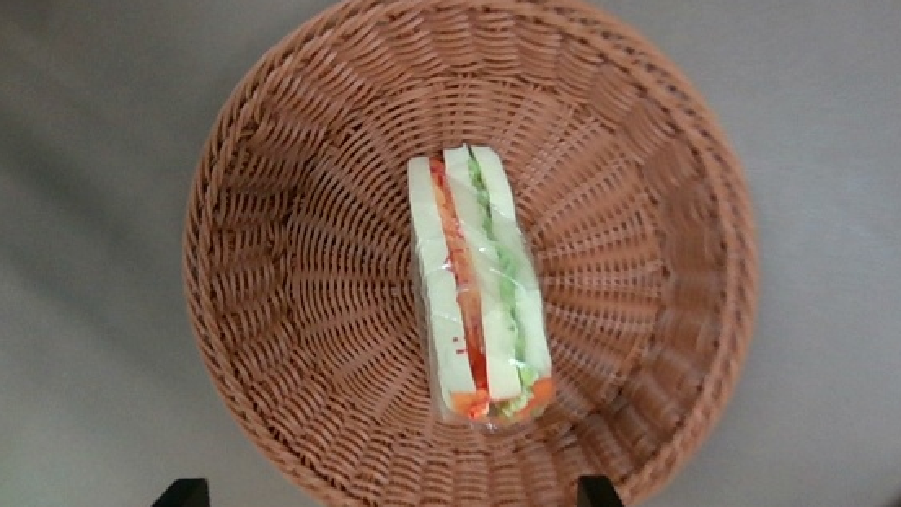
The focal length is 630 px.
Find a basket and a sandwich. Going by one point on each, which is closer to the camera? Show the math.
Basket: at (272, 289), depth: about 37.3 cm
Sandwich: at (481, 289), depth: about 26.6 cm
Compare the depths: 26.6 < 37.3
Closer: sandwich
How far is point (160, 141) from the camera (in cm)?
38.6
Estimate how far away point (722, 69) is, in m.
0.326
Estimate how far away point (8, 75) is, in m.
0.394
